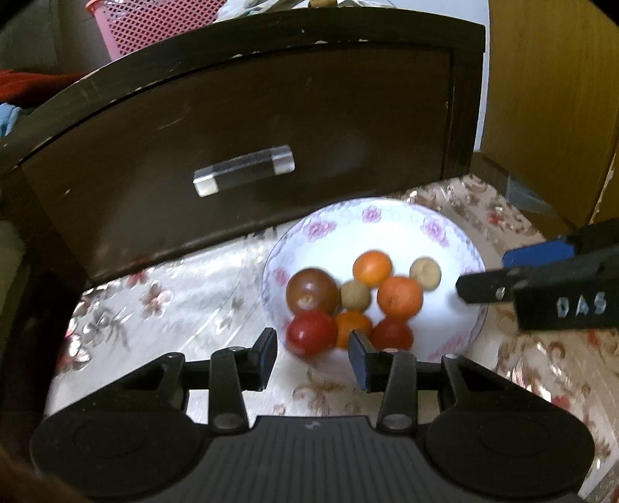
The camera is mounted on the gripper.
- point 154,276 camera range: 0.281 meters
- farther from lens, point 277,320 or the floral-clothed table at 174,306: the floral-clothed table at 174,306
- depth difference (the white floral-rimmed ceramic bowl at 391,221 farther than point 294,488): 0.234 meters
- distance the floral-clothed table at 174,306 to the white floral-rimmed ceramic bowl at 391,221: 0.228 meters
